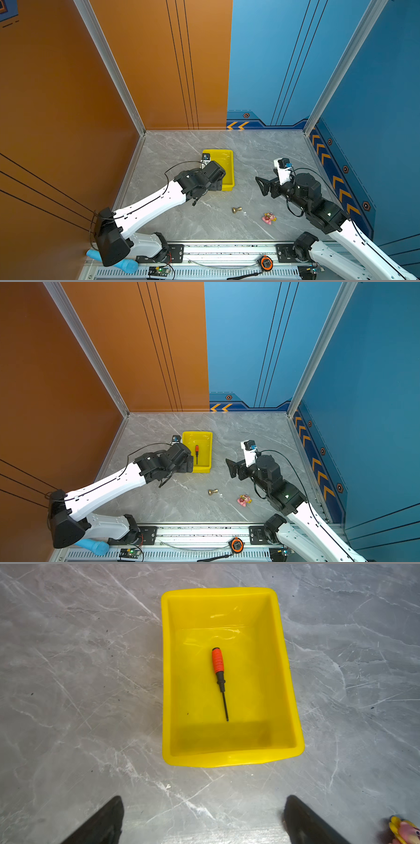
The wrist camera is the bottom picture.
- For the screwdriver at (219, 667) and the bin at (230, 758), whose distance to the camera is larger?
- The screwdriver lies farther out.
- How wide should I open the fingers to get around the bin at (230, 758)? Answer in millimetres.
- Looks like 183 millimetres.
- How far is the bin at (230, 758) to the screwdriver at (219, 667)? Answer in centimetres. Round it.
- My estimate is 16 centimetres.
